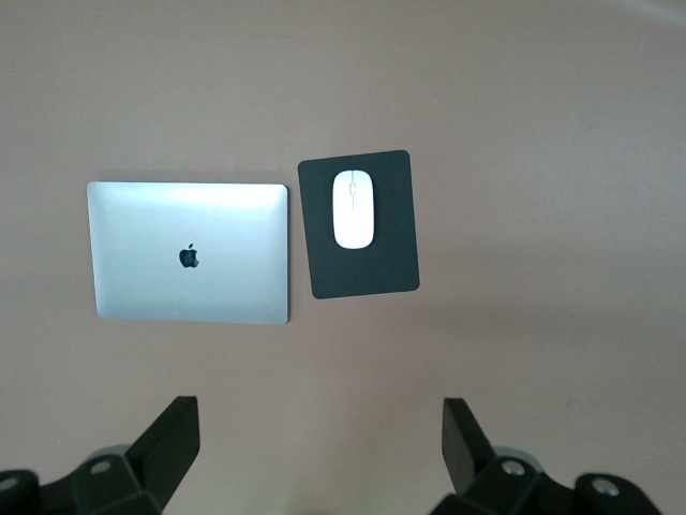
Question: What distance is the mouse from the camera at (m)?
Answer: 0.596 meters

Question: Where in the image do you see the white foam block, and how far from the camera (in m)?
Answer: There isn't a white foam block in this view.

